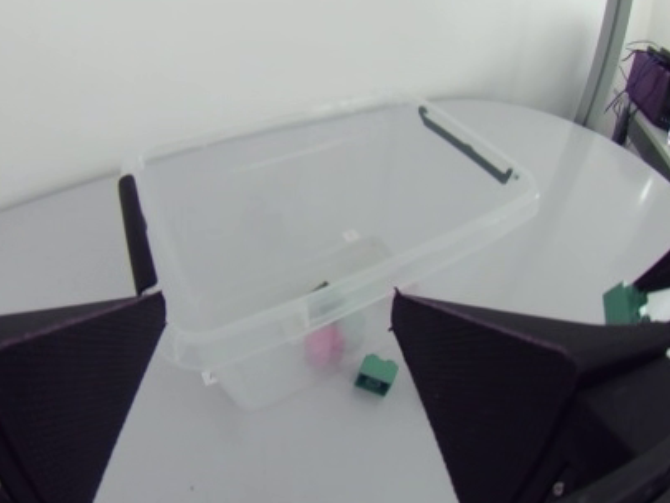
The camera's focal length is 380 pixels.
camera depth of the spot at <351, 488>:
26.6 centimeters
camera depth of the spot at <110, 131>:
46.7 centimeters
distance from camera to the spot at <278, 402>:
31.3 centimeters
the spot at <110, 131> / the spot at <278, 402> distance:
45.1 centimeters
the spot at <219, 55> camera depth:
48.0 centimeters
